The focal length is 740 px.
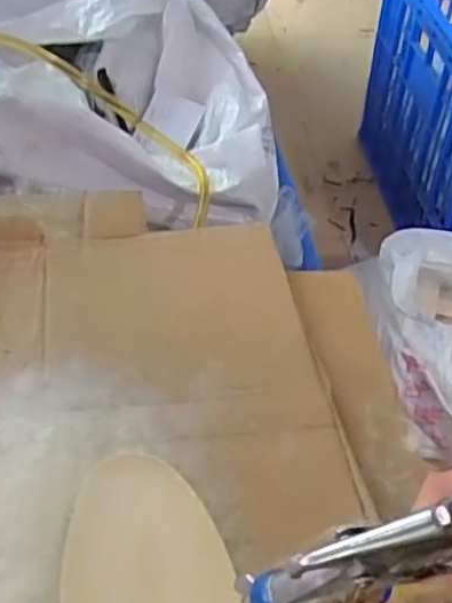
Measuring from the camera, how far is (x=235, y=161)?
0.776 metres

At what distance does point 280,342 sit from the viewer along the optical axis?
1.782ft

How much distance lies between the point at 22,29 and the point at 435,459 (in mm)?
808

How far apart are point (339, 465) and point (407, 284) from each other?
776 millimetres

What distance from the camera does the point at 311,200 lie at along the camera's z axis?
1.818m

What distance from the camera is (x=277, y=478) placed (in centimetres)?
46.7

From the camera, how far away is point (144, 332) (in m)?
0.542

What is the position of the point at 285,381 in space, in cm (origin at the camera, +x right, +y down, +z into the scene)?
(4.1, 5.6, 52.0)

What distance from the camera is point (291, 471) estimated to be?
472mm

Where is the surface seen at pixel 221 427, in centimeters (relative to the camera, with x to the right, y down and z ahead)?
(-0.3, 8.3, 49.0)

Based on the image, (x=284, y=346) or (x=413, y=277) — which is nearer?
(x=284, y=346)

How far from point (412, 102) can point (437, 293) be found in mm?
465

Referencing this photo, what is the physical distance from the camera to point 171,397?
0.503 m

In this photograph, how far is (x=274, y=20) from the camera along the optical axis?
7.387ft

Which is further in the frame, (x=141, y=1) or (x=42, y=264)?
(x=141, y=1)

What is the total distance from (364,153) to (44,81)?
1.229 meters

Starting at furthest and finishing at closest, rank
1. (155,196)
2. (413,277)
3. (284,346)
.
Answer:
(413,277)
(155,196)
(284,346)

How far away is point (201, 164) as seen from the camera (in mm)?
784

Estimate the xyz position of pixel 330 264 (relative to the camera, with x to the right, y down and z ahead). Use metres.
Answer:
(0.230, -0.081, 1.653)

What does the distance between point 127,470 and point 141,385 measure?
0.074 m

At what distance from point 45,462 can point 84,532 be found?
0.196 feet

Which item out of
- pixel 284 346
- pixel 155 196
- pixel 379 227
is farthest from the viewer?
pixel 379 227

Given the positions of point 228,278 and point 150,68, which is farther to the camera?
point 150,68
